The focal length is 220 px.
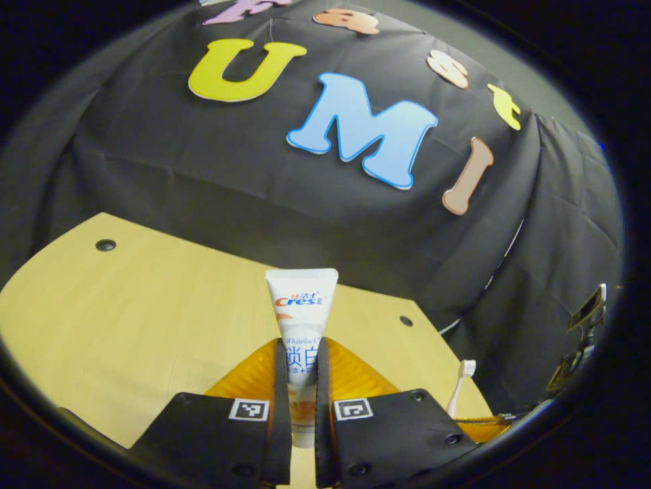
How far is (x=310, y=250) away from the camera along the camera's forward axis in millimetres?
650

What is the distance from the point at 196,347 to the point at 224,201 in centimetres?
42.2

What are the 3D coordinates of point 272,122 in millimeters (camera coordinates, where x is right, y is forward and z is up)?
(-123, 451, 347)

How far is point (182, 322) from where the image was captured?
0.980ft

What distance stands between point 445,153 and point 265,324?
28.92 inches

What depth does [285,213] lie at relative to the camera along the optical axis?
0.58 meters

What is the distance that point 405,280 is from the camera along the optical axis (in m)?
0.75

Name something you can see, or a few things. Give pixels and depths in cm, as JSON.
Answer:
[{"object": "desktop", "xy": [139, 319], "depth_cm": 24.5}]

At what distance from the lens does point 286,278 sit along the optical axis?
0.11 meters

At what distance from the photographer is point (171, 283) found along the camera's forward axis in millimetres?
366

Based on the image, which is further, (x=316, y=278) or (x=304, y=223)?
(x=304, y=223)

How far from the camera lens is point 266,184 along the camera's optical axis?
530mm

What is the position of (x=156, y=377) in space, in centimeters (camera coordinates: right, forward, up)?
(-23.2, 17.7, -21.4)

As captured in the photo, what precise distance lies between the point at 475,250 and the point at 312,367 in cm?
74.0

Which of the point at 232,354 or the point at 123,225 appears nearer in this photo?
the point at 232,354

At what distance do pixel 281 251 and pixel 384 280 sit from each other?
0.38 meters

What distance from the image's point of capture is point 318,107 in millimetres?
450

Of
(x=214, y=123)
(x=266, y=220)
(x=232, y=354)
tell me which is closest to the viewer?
(x=232, y=354)
